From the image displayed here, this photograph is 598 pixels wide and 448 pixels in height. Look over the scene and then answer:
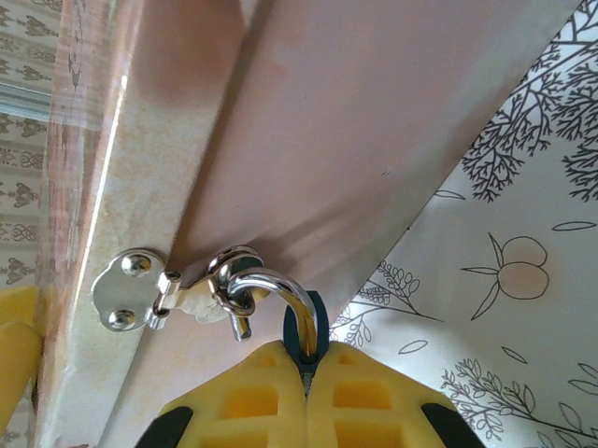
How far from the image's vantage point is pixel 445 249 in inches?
4.08

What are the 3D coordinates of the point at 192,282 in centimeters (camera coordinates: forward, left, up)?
(8.5, 2.5, -1.4)

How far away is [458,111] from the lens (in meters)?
0.088

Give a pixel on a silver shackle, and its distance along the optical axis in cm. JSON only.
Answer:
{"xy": [272, 283], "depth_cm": 8.0}

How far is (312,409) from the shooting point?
62 millimetres

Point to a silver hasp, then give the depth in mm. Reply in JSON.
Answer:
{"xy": [132, 290], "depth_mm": 76}

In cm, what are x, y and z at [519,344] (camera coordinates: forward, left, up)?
(8.6, -5.2, -2.9)

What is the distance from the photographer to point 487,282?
3.69 inches

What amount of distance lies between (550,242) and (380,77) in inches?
2.16

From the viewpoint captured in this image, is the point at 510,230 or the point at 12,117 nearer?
the point at 510,230

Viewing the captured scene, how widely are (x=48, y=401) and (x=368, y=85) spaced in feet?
0.394

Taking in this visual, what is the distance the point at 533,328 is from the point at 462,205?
0.035 meters

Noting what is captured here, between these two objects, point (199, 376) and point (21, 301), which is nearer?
point (199, 376)

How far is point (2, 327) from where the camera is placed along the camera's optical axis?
0.129 meters

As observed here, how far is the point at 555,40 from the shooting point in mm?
86

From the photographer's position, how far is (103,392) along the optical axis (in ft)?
0.340

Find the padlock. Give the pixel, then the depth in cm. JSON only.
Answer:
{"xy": [307, 323], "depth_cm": 8.5}

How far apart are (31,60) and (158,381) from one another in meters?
0.711

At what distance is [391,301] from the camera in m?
0.117

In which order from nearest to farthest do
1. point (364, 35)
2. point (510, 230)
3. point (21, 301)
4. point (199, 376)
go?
point (364, 35) → point (510, 230) → point (199, 376) → point (21, 301)
